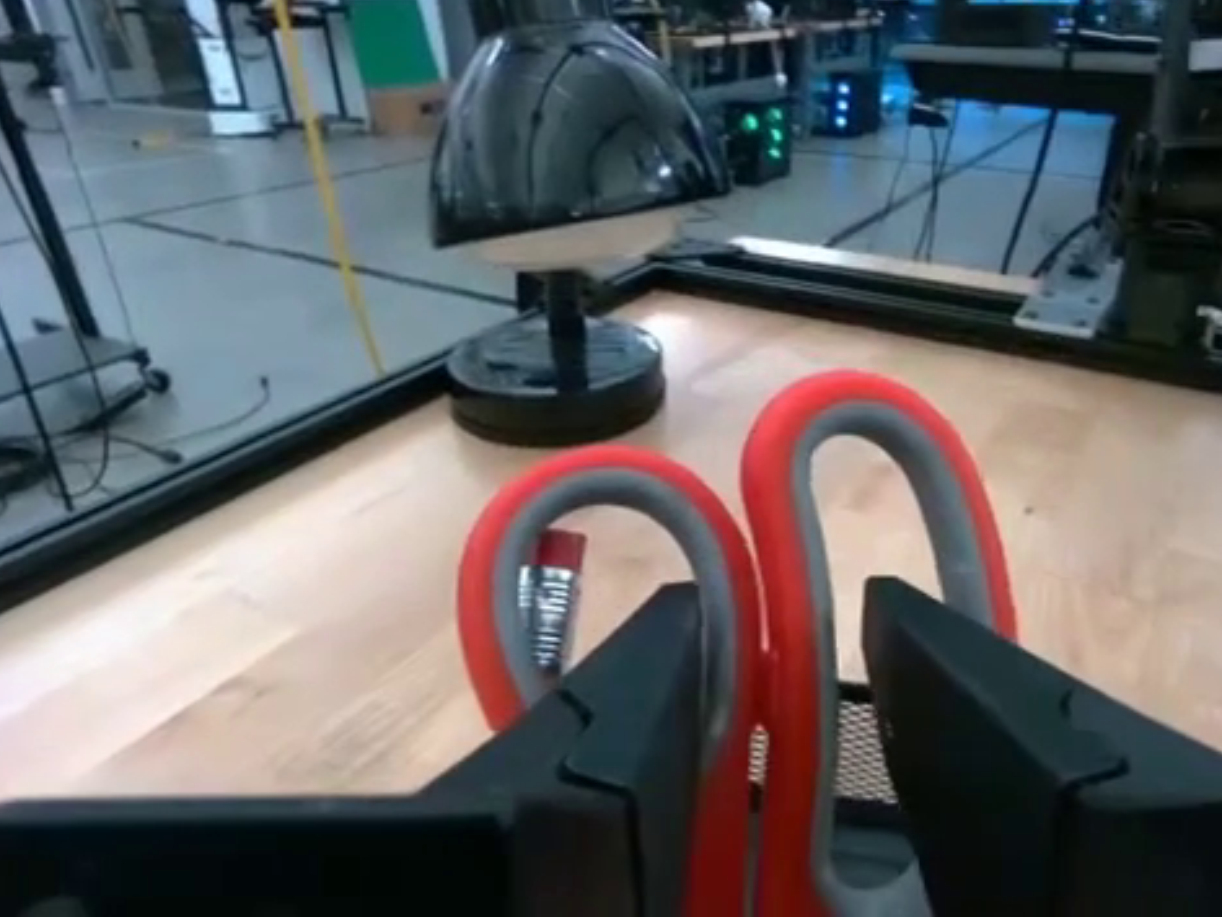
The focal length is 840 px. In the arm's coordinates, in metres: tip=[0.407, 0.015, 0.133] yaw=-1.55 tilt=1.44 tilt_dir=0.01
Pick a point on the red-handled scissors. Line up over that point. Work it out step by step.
Red-handled scissors: at (754, 594)
Where the gripper would land: (775, 605)
Offset right in the picture ≈ -0.003 m
Offset up in the picture ≈ 0.001 m
Picture right, in the arm's axes = (cos(yaw), sin(yaw)) = (cos(-1.55), sin(-1.55)) = (0.021, -1.000)
Picture up, in the arm's axes = (-sin(yaw), cos(yaw)) = (1.000, 0.021)
Move = offset right · picture right + offset up · picture up = -0.003 · (0.021, -1.000) + 0.001 · (1.000, 0.021) = (0.001, 0.003) m
New position = tip + move = (0.407, 0.015) + (0.001, 0.003) = (0.408, 0.018) m
Distance to move = √(0.001² + 0.003²) = 0.003 m
Lined up before the move (within 0.02 m)? 0.003 < 0.02, so yes
